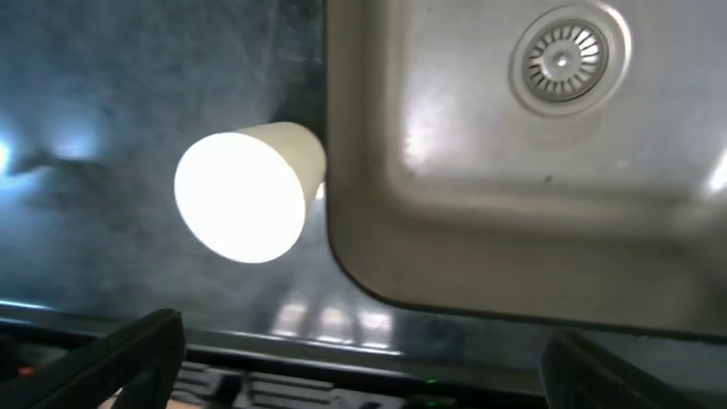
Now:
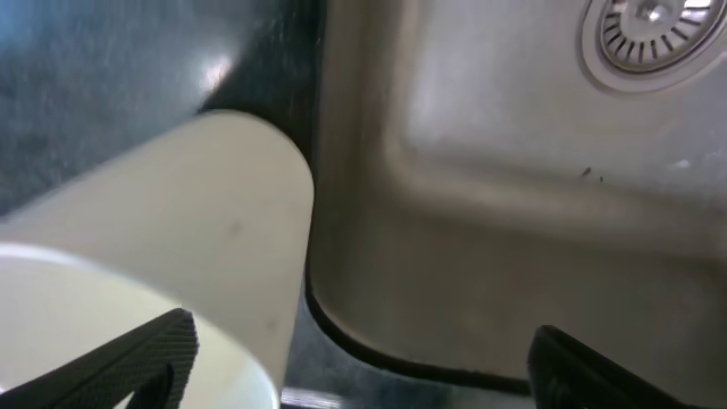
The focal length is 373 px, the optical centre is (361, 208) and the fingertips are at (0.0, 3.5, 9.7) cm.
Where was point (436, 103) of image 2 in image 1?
[422, 138]
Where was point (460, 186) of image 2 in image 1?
[451, 198]
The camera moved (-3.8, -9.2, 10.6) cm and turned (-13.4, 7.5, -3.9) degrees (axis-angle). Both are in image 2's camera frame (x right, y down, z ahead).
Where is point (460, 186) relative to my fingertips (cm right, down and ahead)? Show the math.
Same point in image 1: (451, 198)
Lens distortion: small
Without the rotation = (451, 198) rotated by (13.4, -7.5, 3.9) degrees = (406, 114)
Shift in y = 114 - 186 = -72 px
Pixels from centre = 114 - 208 = -94 px
Depth = (focal length × move down - pixels from centre × move ahead) / shift = (373 × (-9.2) - (-94) × 10.6) / (-72) = (-3431.6 - (-996.4)) / (-72) = -2435.2 / (-72) = 33.8 cm
Right of the camera = (x - centre x) × depth / focal length = (460 - 361) × 33.8 / 373 = 9.0 cm
Down from the camera = (y - centre y) × depth / focal length = (186 - 208) × 33.8 / 373 = -2.0 cm
Offset = (right, down, depth) - fingertips = (9.0, -2.0, 33.8) - (0.0, 3.5, 9.7) = (9.0, -5.5, 24.1) cm
Between the fingers? no
